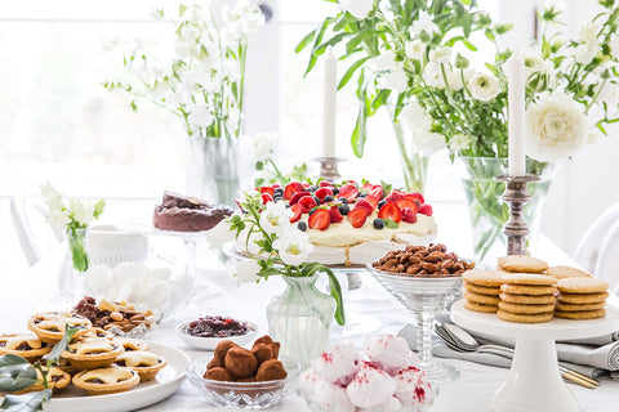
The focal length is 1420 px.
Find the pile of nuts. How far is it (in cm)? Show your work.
Pixel: (423, 262)
Endpoints: (374, 262), (473, 263)
Size in pixels = sqrt((473 - 374)^2 + (263 - 262)^2) = 99 px
Physical size: about 11.9 cm
Depth = focal length * physical size / size in pixels = 1420 * 11.9 / 99 = 170.7 cm
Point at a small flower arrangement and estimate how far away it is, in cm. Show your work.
Pixel: (277, 245)
Endpoints: (239, 204), (343, 310)
Size in pixels = sqrt((343 - 239)^2 + (310 - 204)^2) = 148 px
Physical size: about 17.8 cm
Depth = focal length * physical size / size in pixels = 1420 * 17.8 / 148 = 170.8 cm
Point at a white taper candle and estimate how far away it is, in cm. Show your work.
Pixel: (516, 113)
Endpoints: (516, 48), (517, 175)
Size in pixels = sqrt((517 - 516)^2 + (175 - 48)^2) = 127 px
Physical size: about 16.8 cm
Depth = focal length * physical size / size in pixels = 1420 * 16.8 / 127 = 187.8 cm
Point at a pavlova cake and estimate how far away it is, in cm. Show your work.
Pixel: (353, 219)
Endpoints: (240, 237), (436, 229)
Size in pixels = sqrt((436 - 240)^2 + (237 - 229)^2) = 196 px
Physical size: about 26.9 cm
Depth = focal length * physical size / size in pixels = 1420 * 26.9 / 196 = 194.9 cm
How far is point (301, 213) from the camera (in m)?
1.94
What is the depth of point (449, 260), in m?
1.70
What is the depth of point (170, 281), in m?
2.01
